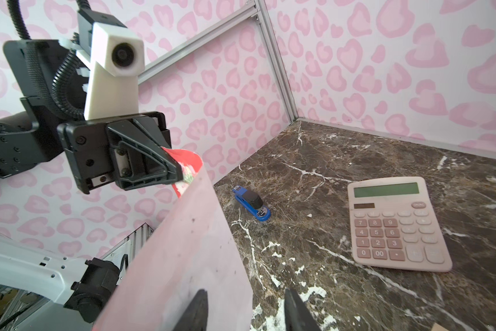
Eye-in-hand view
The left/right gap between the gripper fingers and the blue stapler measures 1.6 cm right.
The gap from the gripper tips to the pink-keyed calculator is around 33.0 cm.
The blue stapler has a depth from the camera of 47.7 cm.
